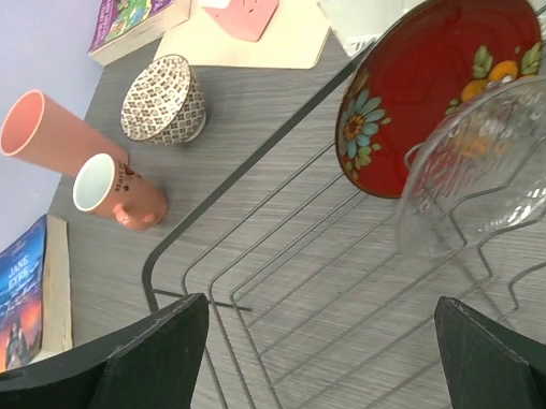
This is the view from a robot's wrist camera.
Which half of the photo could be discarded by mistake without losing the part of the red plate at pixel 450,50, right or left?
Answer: left
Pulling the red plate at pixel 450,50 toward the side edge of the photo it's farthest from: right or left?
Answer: left
